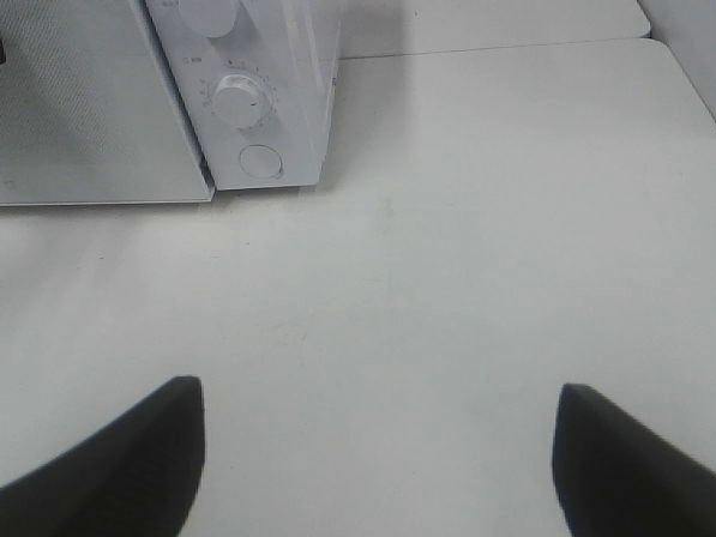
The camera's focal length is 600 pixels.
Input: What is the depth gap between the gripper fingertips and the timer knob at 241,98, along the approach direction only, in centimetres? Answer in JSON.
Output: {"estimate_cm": 35.0}
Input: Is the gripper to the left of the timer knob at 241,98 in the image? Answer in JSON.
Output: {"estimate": false}
